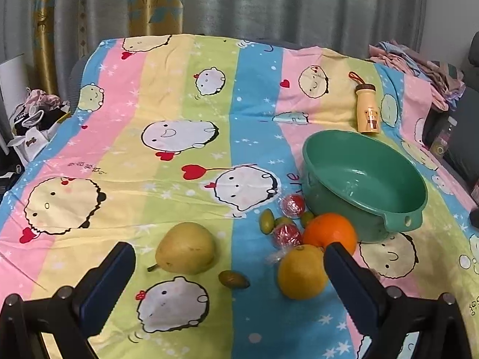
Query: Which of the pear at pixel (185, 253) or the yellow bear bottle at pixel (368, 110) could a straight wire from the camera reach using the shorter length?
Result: the pear
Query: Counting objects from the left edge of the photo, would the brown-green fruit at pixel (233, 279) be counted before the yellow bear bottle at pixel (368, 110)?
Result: yes
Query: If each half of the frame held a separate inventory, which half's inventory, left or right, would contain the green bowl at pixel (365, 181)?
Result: right
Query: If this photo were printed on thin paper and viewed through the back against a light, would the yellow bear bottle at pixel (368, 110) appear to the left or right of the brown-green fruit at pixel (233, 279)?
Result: left
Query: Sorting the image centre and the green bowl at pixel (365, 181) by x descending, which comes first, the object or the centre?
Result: the object
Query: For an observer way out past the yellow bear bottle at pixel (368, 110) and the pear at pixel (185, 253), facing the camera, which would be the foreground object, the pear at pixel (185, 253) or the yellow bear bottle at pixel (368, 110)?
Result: the yellow bear bottle
